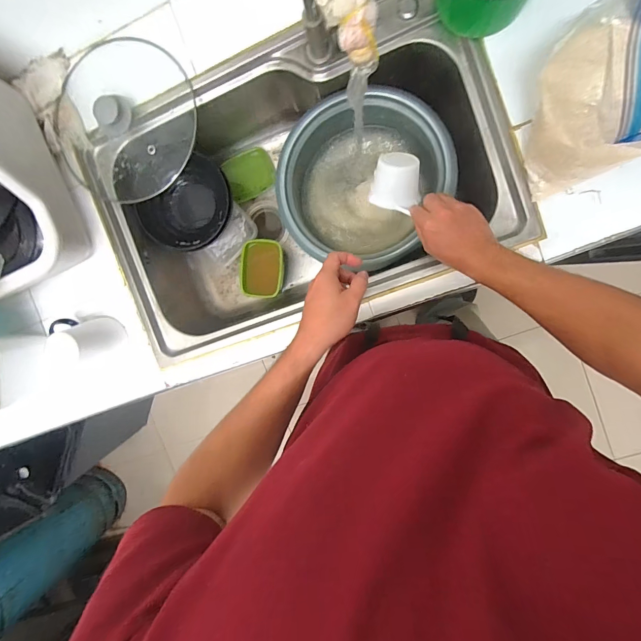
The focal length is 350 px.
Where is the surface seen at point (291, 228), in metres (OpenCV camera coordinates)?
(-0.051, -0.164, 0.615)

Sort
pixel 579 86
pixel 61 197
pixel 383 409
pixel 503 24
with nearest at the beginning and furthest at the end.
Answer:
pixel 383 409, pixel 579 86, pixel 503 24, pixel 61 197

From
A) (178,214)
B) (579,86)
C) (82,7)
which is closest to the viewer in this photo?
(579,86)

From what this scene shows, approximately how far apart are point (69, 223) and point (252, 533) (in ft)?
1.94

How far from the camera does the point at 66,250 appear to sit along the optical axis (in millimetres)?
537

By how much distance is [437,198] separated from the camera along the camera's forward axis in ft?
1.57

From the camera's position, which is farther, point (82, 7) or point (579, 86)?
point (82, 7)

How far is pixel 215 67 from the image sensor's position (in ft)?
1.83

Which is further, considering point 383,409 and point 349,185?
point 349,185

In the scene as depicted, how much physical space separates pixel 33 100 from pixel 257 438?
0.66m

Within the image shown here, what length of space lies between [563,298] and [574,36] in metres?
0.29

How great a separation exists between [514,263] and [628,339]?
0.15m

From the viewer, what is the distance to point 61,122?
1.931ft

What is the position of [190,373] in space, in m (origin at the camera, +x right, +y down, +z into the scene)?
(-0.237, 0.097, 0.635)

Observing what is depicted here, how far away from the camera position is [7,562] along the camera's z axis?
1.06 metres

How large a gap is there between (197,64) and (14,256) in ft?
1.38

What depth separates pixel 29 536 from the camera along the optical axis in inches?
43.87

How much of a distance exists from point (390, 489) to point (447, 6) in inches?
24.08

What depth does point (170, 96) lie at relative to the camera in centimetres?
55.9

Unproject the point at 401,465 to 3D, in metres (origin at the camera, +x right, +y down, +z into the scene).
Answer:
(0.051, 0.092, 0.221)

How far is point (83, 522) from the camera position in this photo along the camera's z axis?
1341mm

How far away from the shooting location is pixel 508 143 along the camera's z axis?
50.2cm

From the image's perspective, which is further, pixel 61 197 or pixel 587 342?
pixel 61 197
